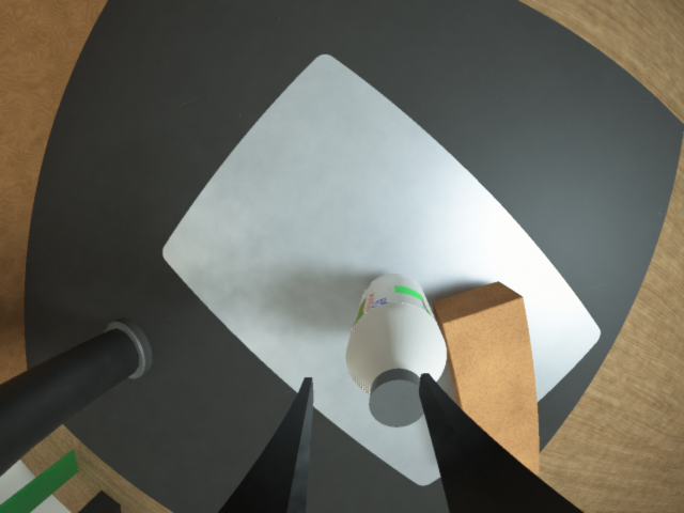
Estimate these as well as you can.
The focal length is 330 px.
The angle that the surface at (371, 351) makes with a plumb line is 29 degrees.
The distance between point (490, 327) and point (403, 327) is 11.4 cm.
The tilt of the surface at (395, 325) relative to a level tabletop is 61 degrees.
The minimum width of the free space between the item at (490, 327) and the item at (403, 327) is 0.7 cm.
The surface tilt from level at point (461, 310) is 90 degrees.
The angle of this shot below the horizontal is 79 degrees.
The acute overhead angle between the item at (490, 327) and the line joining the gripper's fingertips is 73 degrees.
